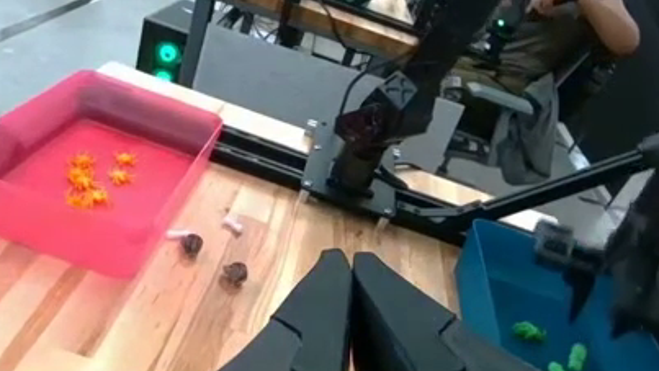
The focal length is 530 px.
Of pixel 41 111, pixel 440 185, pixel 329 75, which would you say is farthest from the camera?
pixel 329 75

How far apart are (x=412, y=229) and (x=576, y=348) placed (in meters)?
0.233

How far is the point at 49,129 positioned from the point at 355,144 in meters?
0.357

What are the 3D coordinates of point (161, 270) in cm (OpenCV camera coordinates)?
(-15.9, 8.0, 49.3)

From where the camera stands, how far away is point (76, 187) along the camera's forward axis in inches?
21.47

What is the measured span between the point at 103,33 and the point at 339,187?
2977mm

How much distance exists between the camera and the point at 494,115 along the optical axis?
191.2cm

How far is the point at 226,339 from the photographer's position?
454mm

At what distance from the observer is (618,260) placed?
1.629 ft

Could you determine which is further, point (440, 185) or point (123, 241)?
point (440, 185)

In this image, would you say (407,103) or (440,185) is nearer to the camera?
(407,103)

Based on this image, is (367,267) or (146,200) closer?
(367,267)

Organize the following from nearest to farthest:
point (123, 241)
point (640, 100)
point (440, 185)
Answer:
point (123, 241) → point (440, 185) → point (640, 100)

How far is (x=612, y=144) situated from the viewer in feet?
10.994

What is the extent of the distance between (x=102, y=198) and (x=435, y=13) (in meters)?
0.407

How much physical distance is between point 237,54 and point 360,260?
159.6 centimetres

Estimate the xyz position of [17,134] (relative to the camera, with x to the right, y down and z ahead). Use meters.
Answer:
(-0.322, -0.052, 0.529)

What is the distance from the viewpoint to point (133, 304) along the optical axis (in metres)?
0.449

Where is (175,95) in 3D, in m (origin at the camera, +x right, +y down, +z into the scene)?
(-0.233, -0.136, 0.793)

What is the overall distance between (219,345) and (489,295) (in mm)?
265

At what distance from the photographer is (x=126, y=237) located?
439 mm

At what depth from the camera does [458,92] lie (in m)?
1.860

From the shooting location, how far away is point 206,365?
16.73 inches
